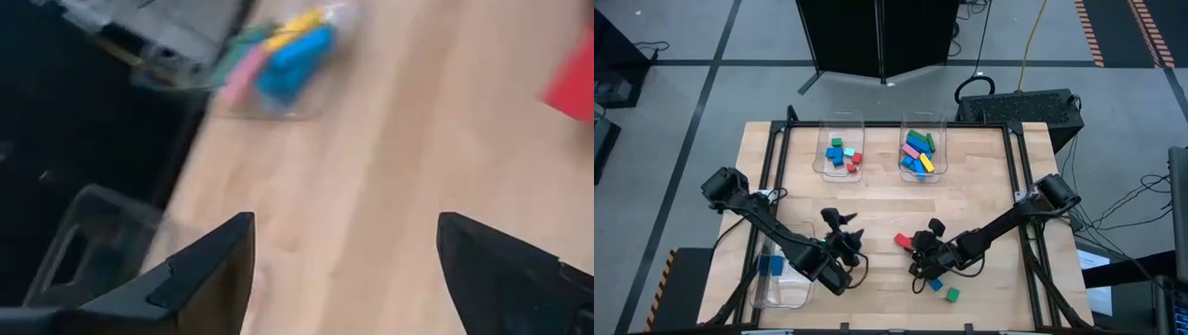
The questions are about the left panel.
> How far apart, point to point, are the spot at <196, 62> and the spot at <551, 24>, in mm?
about 428 millimetres
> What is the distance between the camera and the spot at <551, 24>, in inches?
about 10.3 inches
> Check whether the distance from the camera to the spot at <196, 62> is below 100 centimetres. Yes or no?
yes
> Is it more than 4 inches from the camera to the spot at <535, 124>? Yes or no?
yes
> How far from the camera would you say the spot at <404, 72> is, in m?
about 0.335 metres
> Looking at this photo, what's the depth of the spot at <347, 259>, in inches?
about 11.6 inches
